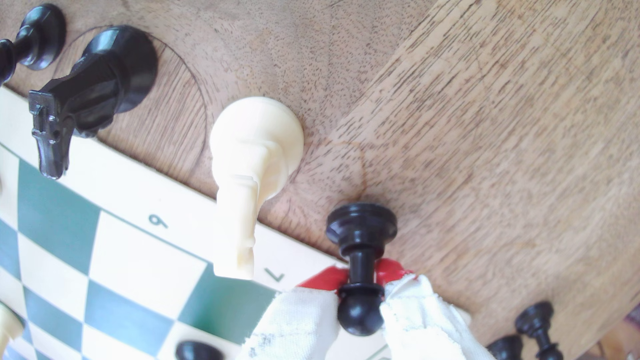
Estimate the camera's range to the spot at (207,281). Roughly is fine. Approx. 12cm
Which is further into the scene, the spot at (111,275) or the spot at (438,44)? The spot at (111,275)
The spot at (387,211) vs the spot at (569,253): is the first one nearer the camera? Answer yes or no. Yes
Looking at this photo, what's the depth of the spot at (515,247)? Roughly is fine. Approx. 12cm
